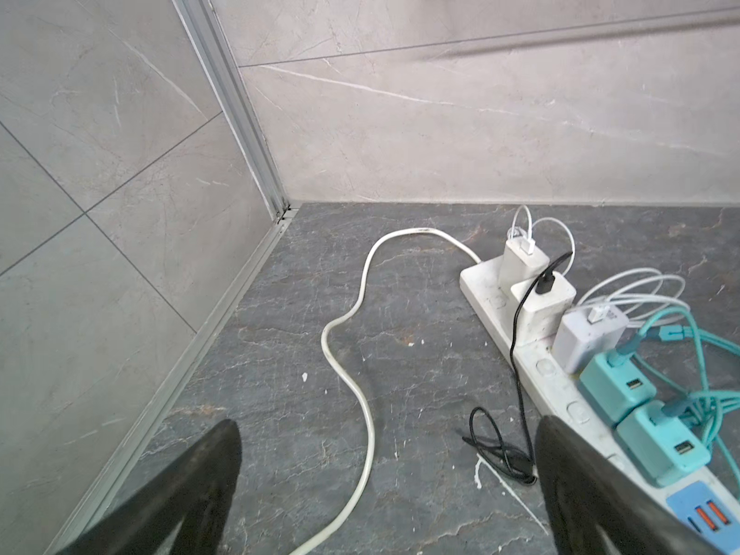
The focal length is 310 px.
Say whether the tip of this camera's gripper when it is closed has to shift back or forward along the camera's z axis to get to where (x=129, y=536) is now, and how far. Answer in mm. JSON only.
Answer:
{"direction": "back", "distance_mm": 31}

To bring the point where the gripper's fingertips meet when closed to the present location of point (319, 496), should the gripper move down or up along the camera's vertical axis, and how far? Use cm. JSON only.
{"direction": "down", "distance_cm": 13.9}

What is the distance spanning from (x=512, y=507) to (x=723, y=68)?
52.8 cm

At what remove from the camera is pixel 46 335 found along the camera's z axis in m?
0.344

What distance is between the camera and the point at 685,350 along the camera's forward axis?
0.306 meters

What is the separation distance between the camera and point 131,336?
0.422 m

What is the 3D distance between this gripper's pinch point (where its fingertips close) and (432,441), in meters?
0.237

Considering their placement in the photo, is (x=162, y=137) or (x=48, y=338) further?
(x=162, y=137)

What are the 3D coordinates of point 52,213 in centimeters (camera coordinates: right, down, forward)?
(-32.4, -6.2, 33.7)

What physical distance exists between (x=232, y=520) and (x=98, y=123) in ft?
1.370

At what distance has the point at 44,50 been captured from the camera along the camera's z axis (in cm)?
31.7

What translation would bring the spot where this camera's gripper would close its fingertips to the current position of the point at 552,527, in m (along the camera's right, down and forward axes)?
(0.044, 0.016, -0.013)

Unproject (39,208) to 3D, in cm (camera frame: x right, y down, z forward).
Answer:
(-32.7, -6.5, 32.7)

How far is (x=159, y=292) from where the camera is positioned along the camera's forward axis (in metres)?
0.454

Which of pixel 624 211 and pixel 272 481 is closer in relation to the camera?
pixel 272 481

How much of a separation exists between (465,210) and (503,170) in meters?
0.087

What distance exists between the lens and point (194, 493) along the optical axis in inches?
3.25

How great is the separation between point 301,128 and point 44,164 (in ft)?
1.098

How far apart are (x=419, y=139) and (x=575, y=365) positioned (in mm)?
384

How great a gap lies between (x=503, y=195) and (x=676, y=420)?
1.281 feet

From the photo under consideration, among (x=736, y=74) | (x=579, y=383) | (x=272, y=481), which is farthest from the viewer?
(x=736, y=74)

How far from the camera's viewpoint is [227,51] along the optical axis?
487mm

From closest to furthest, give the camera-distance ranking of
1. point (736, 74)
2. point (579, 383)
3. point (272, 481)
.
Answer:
point (579, 383) → point (272, 481) → point (736, 74)

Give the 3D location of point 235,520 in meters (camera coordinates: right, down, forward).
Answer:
(-0.120, 0.203, 0.297)

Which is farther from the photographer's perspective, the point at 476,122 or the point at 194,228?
the point at 194,228

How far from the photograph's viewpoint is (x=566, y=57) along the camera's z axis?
0.376m

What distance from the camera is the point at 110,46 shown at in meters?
0.368
